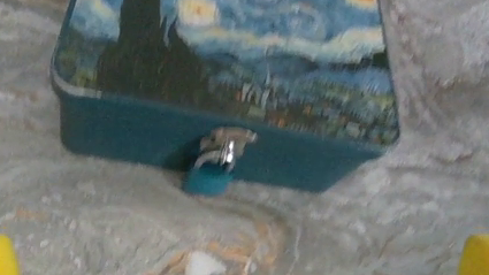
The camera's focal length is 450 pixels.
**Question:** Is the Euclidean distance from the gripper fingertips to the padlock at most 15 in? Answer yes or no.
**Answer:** Yes.

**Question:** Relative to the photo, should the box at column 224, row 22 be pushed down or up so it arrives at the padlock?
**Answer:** Down.

